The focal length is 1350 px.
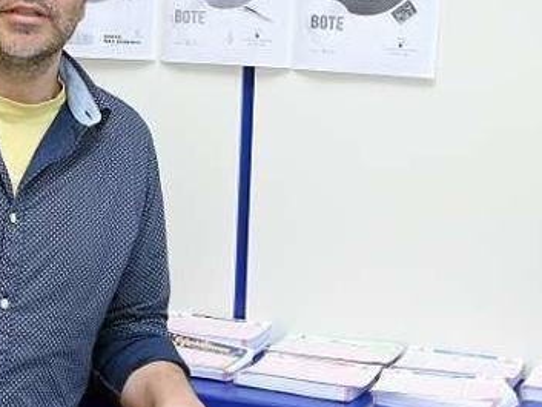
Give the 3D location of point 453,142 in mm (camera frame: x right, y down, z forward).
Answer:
(286, -96, 2131)

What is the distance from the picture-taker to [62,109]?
6.16 ft

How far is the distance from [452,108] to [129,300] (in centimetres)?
59

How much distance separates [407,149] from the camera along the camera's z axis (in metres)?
2.16

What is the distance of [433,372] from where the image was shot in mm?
2012

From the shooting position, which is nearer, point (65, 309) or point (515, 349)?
point (65, 309)

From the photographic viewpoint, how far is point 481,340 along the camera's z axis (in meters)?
2.15

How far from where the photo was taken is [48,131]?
183cm

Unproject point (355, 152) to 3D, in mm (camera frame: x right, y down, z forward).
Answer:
(136, -82, 2191)

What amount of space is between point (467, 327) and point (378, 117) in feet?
1.19

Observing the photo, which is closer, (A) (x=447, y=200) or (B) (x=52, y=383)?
(B) (x=52, y=383)

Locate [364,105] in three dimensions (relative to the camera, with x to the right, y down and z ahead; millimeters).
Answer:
(150, -158, 2181)

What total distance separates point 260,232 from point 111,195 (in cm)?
44

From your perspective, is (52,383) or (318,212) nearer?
(52,383)

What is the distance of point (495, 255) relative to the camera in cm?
213

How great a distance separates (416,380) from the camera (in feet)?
6.46

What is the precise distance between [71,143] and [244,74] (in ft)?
1.58

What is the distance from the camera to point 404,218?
7.13 feet

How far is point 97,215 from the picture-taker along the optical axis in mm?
1848

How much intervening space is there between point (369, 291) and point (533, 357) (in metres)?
0.28

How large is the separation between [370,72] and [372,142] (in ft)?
0.36
